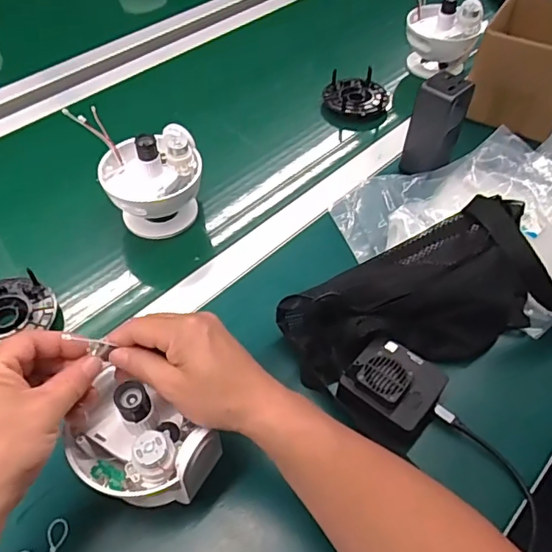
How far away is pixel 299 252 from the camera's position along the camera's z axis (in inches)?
23.88

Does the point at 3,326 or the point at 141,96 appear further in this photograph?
the point at 141,96

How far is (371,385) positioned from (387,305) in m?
0.08

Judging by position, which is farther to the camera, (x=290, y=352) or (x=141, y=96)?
(x=141, y=96)

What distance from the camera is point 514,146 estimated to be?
655 millimetres

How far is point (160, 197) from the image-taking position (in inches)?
22.70

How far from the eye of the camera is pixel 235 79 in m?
0.87

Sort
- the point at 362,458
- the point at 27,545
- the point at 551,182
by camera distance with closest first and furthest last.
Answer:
1. the point at 362,458
2. the point at 27,545
3. the point at 551,182

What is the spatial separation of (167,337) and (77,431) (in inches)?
4.66

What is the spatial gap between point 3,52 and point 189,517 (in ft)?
3.27

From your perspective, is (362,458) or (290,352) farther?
(290,352)

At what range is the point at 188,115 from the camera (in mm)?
815

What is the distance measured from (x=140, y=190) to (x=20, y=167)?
0.35 m

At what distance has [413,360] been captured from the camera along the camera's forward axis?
19.16 inches

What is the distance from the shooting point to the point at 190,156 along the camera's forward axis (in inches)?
23.58

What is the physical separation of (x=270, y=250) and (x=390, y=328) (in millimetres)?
178

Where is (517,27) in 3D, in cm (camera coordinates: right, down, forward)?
(34.1, -35.2, 74.0)

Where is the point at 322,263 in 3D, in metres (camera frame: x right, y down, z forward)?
(0.054, -0.014, 0.598)

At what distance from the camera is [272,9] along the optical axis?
3.306 feet

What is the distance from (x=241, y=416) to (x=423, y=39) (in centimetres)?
67.8

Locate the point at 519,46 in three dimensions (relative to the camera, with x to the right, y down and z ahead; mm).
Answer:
(304, -287, 654)

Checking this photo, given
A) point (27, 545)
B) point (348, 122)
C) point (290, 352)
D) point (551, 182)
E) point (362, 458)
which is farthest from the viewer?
point (348, 122)

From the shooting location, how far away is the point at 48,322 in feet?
1.77
